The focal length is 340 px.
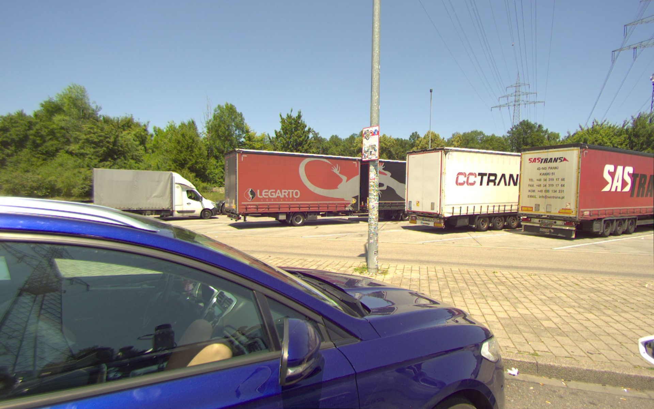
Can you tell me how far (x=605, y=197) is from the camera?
15691 mm

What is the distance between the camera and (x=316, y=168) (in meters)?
19.6

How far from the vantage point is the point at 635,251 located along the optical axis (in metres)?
11.3

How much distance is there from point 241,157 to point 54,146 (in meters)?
46.6

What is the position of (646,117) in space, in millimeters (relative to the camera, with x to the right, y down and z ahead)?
(34931, -9436, 36964)

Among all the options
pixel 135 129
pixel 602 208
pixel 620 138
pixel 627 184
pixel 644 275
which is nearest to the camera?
pixel 644 275

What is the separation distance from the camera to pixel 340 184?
20492mm

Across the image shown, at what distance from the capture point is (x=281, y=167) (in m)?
18.5

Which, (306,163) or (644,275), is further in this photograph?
(306,163)

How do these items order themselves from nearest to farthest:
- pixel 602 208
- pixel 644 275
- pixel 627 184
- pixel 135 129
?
pixel 644 275, pixel 602 208, pixel 627 184, pixel 135 129

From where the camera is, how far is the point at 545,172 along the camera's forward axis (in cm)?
1525

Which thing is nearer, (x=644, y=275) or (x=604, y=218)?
(x=644, y=275)

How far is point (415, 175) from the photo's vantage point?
1729 centimetres

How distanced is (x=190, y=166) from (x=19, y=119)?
20.6 meters

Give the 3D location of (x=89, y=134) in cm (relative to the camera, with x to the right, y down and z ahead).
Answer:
(-2592, -751, 3615)

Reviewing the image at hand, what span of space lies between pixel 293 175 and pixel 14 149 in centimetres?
3820

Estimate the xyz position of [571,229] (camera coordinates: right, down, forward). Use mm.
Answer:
(12776, 1129, 17684)

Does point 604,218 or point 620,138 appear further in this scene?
point 620,138

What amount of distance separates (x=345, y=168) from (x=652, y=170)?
1690 centimetres

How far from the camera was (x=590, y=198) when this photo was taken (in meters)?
15.0

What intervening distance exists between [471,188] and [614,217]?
23.1ft

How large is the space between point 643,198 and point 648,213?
2.67 m

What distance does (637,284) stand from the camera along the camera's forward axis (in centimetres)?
588
